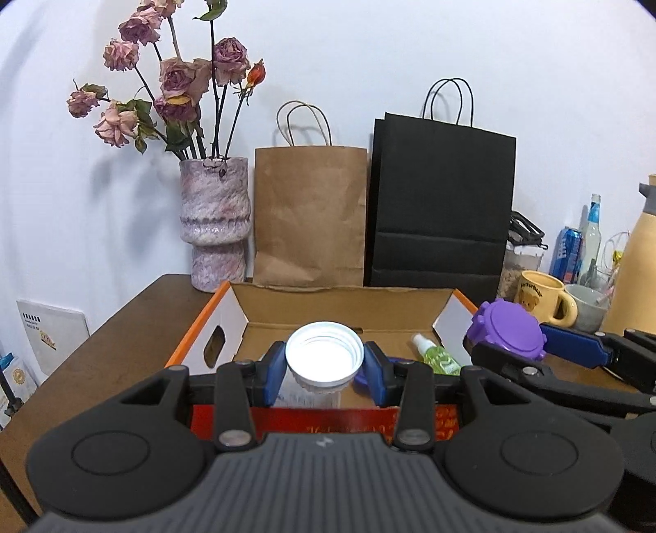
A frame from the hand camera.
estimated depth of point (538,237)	50.6 centimetres.
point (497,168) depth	46.0 centimetres.
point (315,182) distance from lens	52.8 centimetres.
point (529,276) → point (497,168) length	22.5 centimetres.
